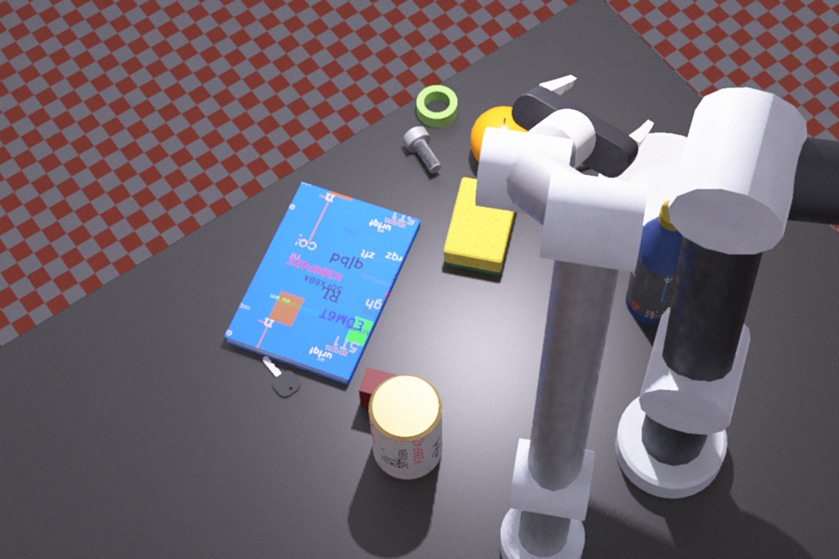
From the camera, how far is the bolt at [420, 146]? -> 180 cm
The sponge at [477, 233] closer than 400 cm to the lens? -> yes
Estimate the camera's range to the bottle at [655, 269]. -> 160 cm
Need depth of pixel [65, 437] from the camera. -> 164 cm
